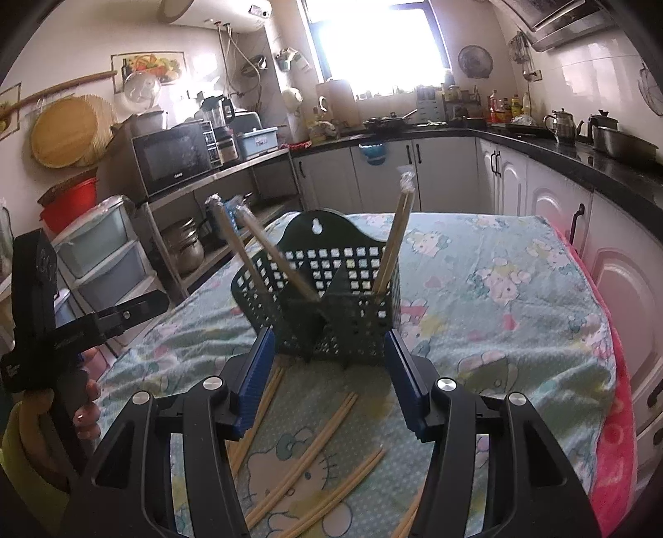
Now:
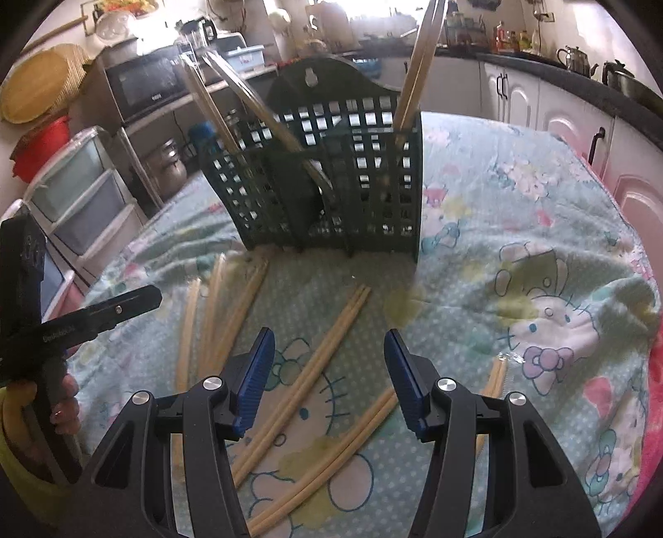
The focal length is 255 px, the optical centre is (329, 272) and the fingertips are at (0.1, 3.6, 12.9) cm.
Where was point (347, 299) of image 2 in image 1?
[341, 402]
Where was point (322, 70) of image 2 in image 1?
[325, 222]
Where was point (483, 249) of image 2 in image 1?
[446, 362]
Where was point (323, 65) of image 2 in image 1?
[327, 217]
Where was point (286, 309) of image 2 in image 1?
[297, 407]
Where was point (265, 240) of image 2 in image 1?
[281, 351]
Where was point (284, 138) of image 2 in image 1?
[298, 285]
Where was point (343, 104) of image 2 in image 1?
[342, 251]
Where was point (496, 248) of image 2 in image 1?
[456, 362]
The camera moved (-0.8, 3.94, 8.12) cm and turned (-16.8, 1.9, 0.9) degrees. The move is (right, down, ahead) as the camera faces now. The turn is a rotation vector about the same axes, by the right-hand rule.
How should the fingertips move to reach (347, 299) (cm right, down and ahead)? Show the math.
In image 1: (341, 402)
Lens distortion: too large to triangulate
Depth by eye ~ 18.8 cm
Right of the camera = (x - centre x) * depth / focal length = (347 - 329) * 18.8 / 255 = 1.3 cm
Down from the camera = (y - centre y) * depth / focal length = (299 - 272) * 18.8 / 255 = 2.0 cm
From the fingertips = (right, down, depth) - fingertips = (1.3, 2.0, 18.8) - (0.1, 3.6, 12.9) = (1.2, -1.6, 5.9) cm
Would closing now pinch that exact spot? no
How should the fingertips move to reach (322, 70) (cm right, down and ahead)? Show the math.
In image 1: (325, 222)
Lens distortion: too large to triangulate
Depth by eye ~ 16.4 cm
Right of the camera ~ -0.6 cm
Down from the camera ~ -16.9 cm
From the fingertips = (right, down, depth) - fingertips = (-0.6, -16.9, 16.4) - (0.1, 3.6, 12.9) = (-0.7, -20.5, 3.5) cm
Would closing now pinch that exact spot? no
